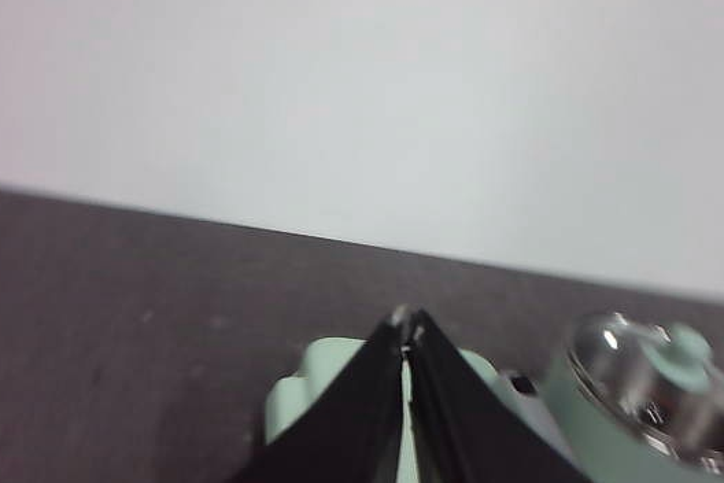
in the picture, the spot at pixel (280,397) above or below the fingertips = below
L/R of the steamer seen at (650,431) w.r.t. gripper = right
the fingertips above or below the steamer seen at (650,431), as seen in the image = above
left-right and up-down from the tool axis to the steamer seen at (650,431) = right by 16 centimetres, down by 23 centimetres
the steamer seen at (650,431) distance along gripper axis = 22 centimetres
